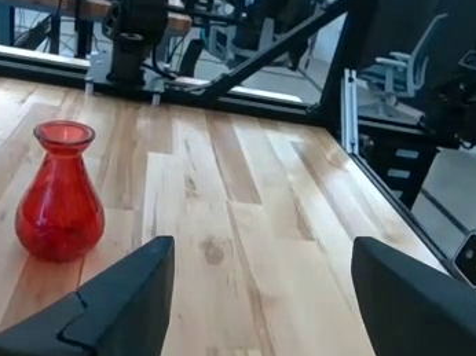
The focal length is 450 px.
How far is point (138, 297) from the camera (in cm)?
7.6
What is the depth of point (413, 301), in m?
0.079
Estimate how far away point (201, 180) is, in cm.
53.2
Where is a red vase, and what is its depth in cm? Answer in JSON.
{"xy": [59, 212], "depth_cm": 33.6}
